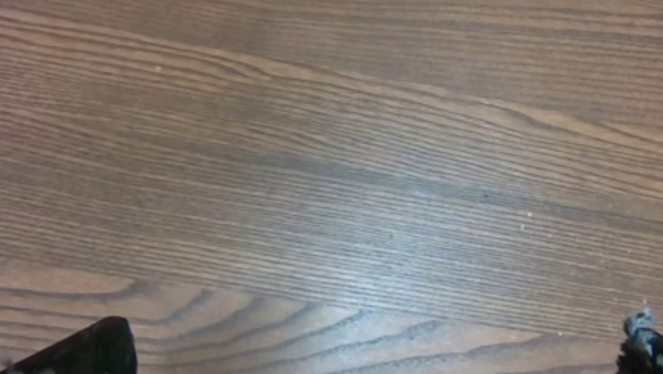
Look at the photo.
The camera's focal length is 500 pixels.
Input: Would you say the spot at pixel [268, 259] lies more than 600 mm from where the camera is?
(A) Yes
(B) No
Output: B
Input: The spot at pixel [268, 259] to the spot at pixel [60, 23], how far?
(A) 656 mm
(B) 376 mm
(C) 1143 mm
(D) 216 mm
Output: D
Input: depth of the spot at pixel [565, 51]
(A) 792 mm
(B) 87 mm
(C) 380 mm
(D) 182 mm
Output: C
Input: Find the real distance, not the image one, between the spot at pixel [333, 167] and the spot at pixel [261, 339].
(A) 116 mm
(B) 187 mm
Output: A
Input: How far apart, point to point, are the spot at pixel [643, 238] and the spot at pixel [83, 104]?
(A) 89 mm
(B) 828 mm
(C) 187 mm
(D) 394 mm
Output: D
